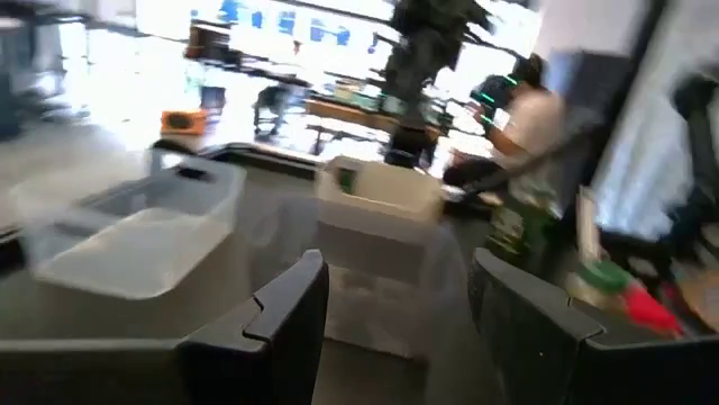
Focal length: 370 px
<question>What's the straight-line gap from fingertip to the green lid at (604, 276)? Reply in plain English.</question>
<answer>Approximately 33.6 centimetres.</answer>
